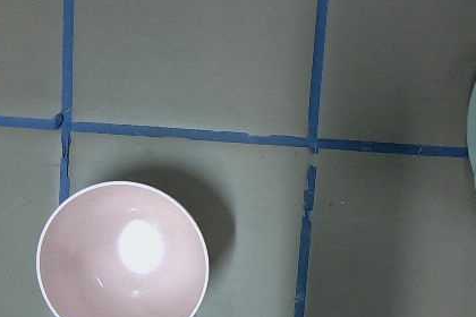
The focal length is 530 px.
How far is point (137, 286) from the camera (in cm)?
51.5
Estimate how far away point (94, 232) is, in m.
0.50
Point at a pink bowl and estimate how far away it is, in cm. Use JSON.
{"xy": [120, 249], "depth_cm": 51.4}
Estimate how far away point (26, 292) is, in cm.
52.8
